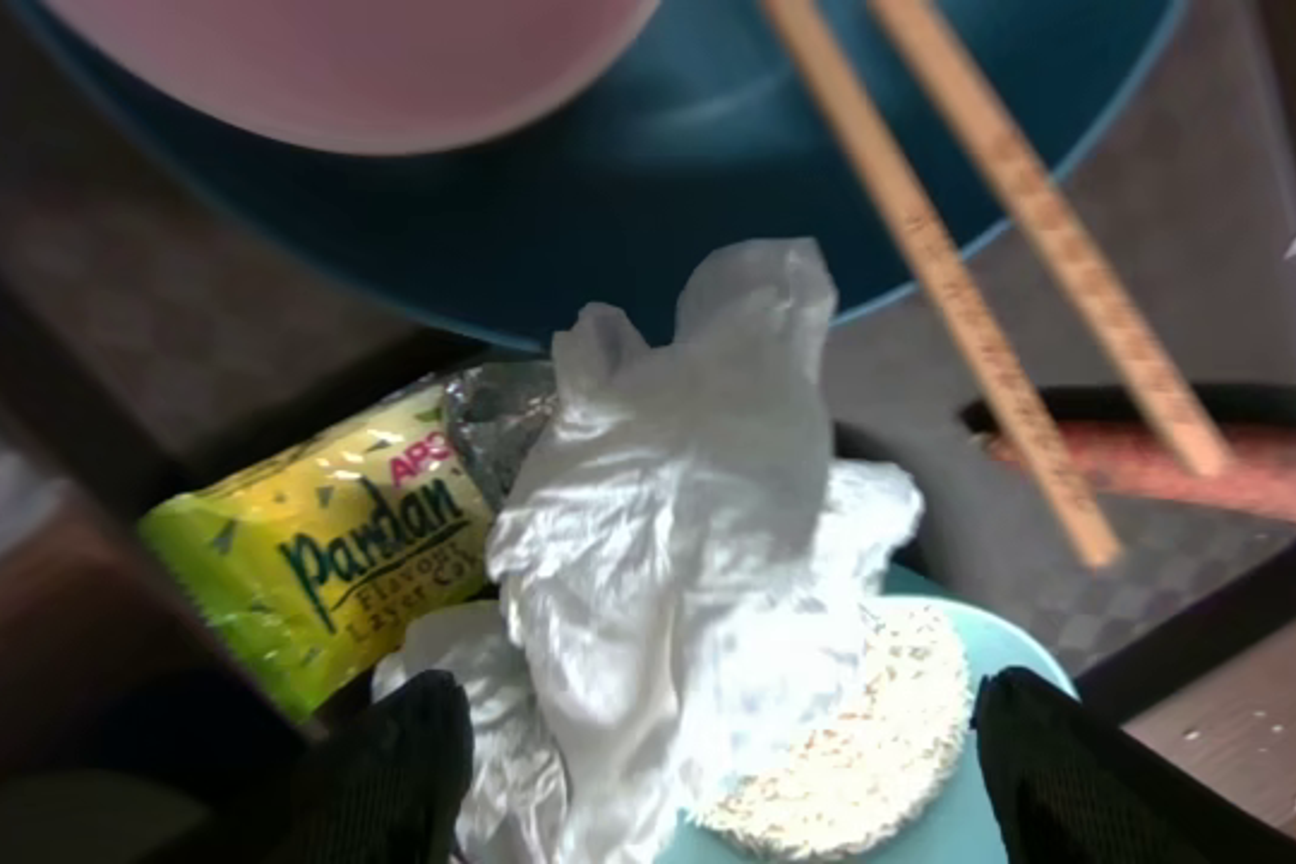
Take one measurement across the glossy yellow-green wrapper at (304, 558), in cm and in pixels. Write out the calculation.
Real size ≈ 6.4 cm
Edges: (212, 626), (453, 451)
Size in the image = sqrt((453 - 212)^2 + (626 - 451)^2) = 298 px
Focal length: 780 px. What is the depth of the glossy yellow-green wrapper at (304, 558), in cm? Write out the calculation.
Depth = focal length * real size / size in the image = 780 * 6.4 / 298 = 16.8 cm
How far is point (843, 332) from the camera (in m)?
0.194
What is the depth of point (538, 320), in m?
0.138
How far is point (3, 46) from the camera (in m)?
0.147
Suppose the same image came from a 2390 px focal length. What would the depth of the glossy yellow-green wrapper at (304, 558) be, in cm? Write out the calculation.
Depth = focal length * real size / size in the image = 2390 * 6.4 / 298 = 51.3 cm
